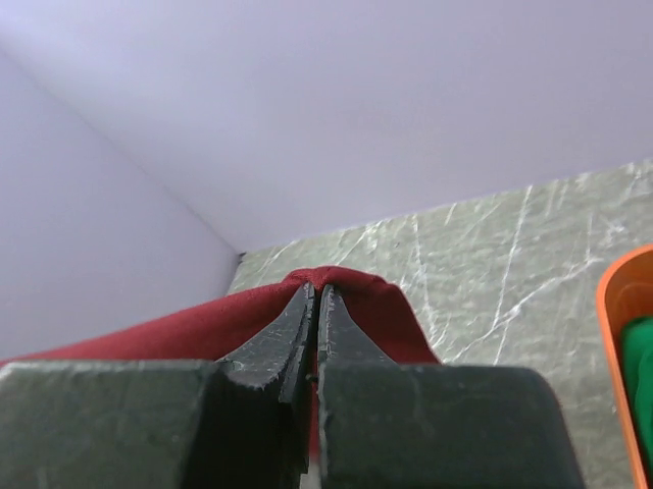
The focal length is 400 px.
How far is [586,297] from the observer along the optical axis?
59.3cm

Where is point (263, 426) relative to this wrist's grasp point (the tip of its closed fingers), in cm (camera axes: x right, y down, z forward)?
(-0.4, 0.6, -9.7)

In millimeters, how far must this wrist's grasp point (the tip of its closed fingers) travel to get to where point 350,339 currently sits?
59

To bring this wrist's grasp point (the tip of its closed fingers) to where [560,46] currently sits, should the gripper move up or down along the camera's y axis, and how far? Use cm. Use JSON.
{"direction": "up", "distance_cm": 30.4}

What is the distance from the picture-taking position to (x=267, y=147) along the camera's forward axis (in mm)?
858

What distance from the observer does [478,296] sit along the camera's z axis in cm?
69.1

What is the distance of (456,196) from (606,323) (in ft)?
1.571

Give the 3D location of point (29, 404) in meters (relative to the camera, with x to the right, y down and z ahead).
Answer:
(-0.024, 0.013, 0.032)

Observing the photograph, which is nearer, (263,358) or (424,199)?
(263,358)

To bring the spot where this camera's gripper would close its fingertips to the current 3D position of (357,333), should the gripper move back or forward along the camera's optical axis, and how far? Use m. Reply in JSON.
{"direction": "back", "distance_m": 0.054}

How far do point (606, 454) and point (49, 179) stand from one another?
1063mm

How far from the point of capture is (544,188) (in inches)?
29.59

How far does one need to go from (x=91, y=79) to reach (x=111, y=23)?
0.163 m

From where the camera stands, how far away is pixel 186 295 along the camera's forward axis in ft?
3.461

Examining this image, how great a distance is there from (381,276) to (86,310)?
63.0 centimetres

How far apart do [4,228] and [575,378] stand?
3.287ft

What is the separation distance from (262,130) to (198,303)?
0.519 metres

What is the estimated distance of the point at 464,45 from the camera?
603 mm

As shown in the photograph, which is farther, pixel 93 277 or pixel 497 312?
pixel 93 277

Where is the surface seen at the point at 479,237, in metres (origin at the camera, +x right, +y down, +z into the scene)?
(0.276, -0.009, 0.766)

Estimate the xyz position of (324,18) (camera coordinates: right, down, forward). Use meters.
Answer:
(-0.016, -0.348, 0.618)

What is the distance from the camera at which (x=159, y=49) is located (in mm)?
727

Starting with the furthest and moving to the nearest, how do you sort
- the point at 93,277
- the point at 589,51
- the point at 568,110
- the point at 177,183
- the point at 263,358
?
the point at 177,183
the point at 93,277
the point at 568,110
the point at 589,51
the point at 263,358

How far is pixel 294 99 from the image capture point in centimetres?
74.8

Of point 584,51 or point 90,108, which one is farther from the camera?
point 90,108

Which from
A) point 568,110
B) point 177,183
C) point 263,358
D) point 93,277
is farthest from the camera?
point 177,183

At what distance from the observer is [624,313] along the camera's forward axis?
0.450 metres
